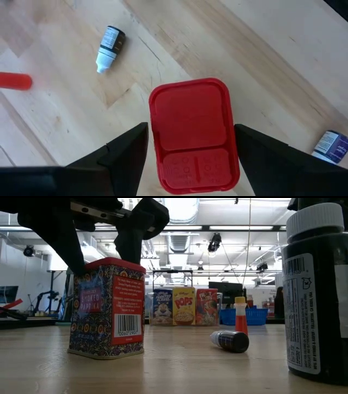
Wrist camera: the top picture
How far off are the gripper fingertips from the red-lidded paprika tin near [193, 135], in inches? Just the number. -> 0.4
